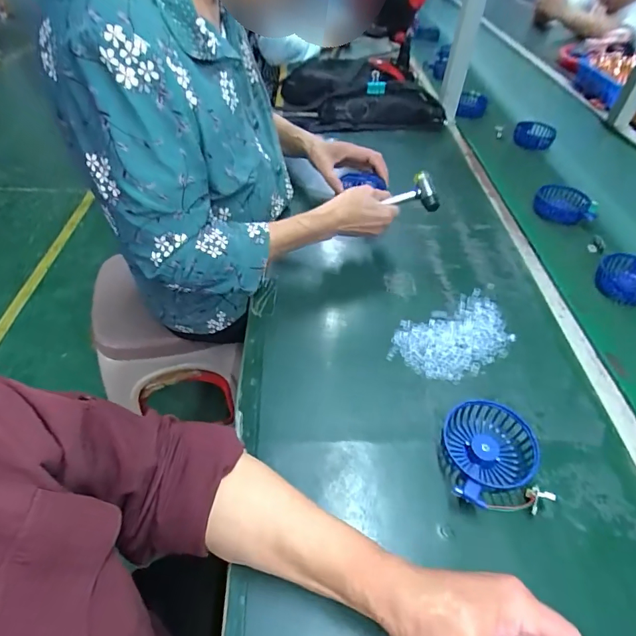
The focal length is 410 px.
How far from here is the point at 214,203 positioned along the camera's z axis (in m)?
0.574

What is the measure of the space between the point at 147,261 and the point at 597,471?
555 mm

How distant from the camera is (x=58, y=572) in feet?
0.743

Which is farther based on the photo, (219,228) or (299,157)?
(299,157)

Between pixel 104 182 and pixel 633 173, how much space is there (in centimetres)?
103.4

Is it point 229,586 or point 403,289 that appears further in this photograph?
point 403,289

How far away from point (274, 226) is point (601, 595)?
51.0 centimetres

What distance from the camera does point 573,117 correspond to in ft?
3.448

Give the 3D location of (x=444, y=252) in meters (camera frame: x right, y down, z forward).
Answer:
(0.201, -0.104, 0.656)

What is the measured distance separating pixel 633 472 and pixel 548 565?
135 millimetres

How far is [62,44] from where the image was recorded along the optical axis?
1.374ft

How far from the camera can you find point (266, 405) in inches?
18.41

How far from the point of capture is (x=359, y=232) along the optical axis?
0.591m

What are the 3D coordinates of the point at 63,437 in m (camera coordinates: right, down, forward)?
(-0.163, 0.077, 0.265)

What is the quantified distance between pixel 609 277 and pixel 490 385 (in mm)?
315

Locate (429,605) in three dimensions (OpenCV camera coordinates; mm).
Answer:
(69, 179, 258)

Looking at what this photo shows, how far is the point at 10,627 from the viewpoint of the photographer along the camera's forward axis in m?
0.198

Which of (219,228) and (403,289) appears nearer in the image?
(219,228)

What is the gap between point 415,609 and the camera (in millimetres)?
259

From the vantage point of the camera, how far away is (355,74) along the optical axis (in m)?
0.983

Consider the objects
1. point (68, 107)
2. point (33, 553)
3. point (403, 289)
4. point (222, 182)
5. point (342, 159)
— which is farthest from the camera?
point (342, 159)

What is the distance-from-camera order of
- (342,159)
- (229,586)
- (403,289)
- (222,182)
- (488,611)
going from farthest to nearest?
(342,159) > (403,289) > (222,182) > (229,586) > (488,611)

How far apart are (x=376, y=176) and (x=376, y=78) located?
0.363 metres
